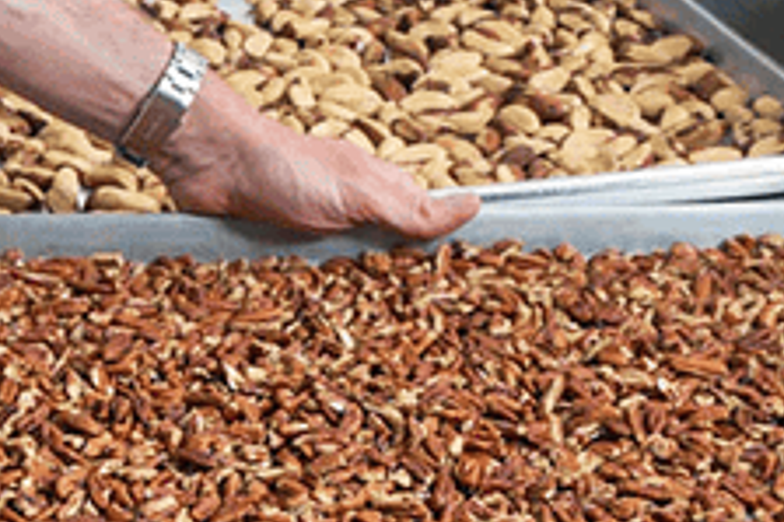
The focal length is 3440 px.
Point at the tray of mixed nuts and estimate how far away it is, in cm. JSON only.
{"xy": [320, 64], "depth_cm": 179.4}
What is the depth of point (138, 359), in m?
1.463
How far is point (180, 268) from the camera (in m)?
1.545
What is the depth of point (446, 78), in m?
1.769
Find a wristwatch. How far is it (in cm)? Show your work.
Position in the image: (162, 106)
Edges: (131, 162), (197, 54)
Size in pixels = sqrt((197 - 131)^2 + (162 - 54)^2) = 127 px
True size ≈ 5.8 cm
Distance from the camera = focal length * true size / size in pixels = 3440 * 5.8 / 127 = 157.1 cm
